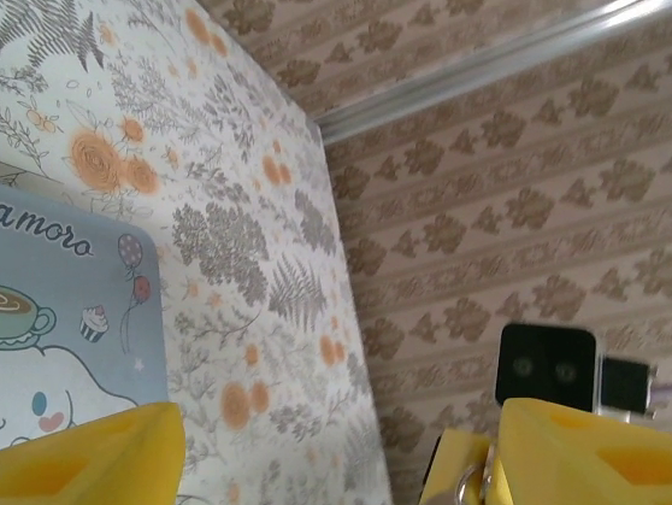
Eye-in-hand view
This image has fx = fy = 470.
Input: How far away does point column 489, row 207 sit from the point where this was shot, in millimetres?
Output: 742 millimetres.
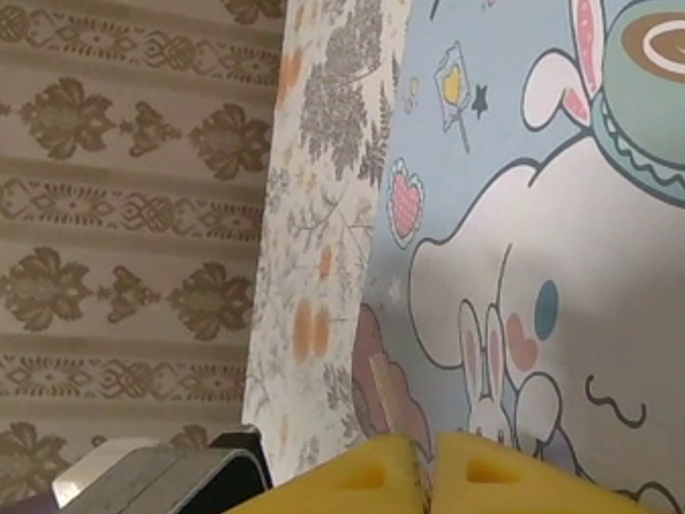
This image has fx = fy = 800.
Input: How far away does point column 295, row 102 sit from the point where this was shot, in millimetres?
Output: 575 millimetres.
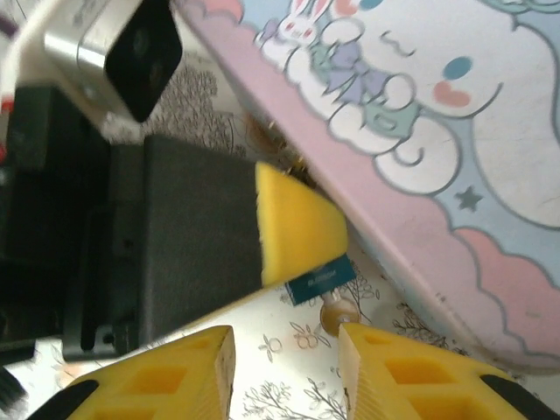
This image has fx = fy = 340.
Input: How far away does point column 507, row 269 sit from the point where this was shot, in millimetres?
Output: 76 millimetres.
